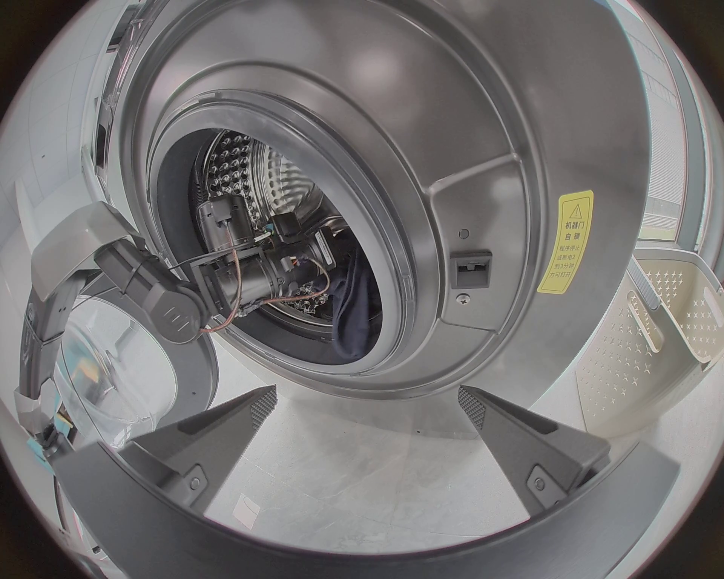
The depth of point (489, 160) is 0.060 m.
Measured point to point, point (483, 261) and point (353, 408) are 0.378 m apart.
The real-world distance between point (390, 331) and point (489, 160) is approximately 0.124 m.
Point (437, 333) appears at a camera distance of 0.138 m.
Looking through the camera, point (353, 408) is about 0.356 m away.
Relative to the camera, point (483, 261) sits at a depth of 0.090 m.
